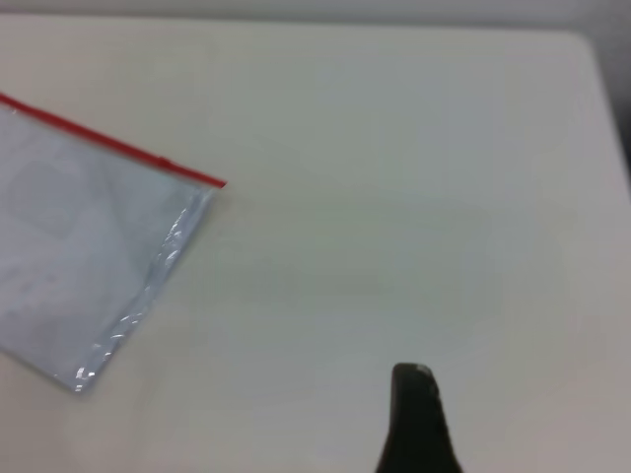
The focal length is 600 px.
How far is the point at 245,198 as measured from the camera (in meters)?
0.594

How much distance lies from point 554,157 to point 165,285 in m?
0.402

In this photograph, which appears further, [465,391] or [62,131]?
[62,131]

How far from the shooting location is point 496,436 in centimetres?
47.4

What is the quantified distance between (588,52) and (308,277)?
0.415 m

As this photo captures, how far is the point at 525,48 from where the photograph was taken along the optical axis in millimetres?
684

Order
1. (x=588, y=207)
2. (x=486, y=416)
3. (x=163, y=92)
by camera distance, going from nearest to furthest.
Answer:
(x=486, y=416), (x=588, y=207), (x=163, y=92)

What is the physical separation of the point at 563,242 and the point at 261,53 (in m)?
0.386

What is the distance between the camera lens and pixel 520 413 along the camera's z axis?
0.482 meters

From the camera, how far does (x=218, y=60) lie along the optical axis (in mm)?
689

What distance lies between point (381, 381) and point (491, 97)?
33.9 cm

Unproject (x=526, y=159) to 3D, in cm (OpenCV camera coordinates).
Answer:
(21.7, -8.3, 60.6)

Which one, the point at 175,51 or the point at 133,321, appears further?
the point at 175,51

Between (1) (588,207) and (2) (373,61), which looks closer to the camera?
(1) (588,207)

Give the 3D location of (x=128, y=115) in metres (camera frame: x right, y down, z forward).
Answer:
(-0.196, -0.136, 0.652)

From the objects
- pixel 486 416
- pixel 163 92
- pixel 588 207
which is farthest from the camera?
pixel 163 92

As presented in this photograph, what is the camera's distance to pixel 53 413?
49.9 cm

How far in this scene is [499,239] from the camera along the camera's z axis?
1.840 feet

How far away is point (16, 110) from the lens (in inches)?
25.93

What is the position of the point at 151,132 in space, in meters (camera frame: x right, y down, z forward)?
(-0.169, -0.116, 0.640)

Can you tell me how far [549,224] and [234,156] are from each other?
1.038 ft

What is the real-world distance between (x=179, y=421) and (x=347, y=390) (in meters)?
0.139

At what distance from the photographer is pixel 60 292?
0.550 meters
